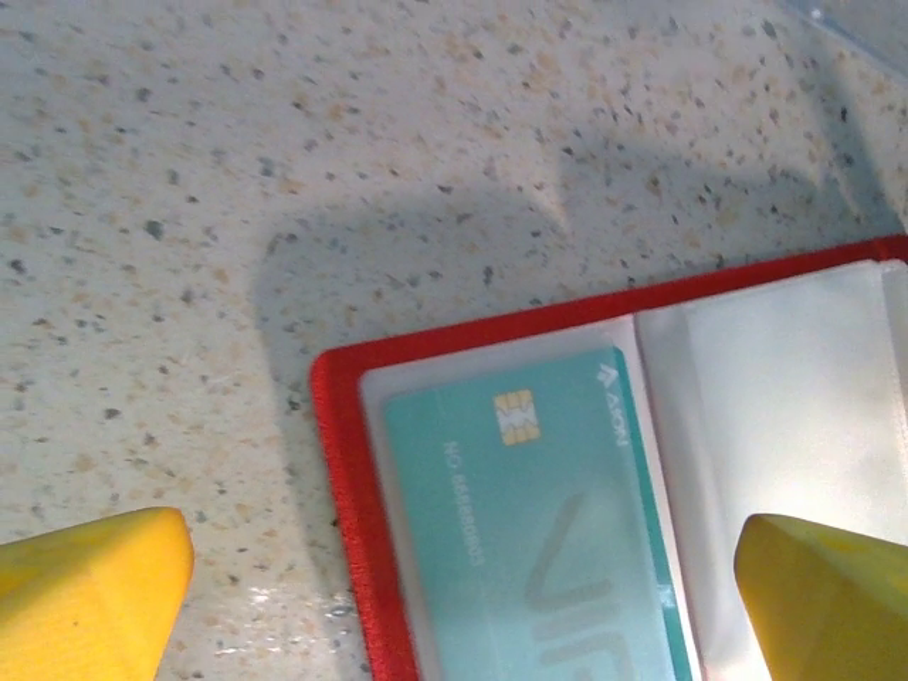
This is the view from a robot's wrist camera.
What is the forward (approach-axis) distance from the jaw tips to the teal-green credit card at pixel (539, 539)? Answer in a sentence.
Along the gripper's pointing direction, the teal-green credit card at pixel (539, 539) lies ahead of the fingertips by 1.9 cm.
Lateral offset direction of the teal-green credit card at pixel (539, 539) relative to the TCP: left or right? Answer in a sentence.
Relative to my fingers, the teal-green credit card at pixel (539, 539) is on my right.
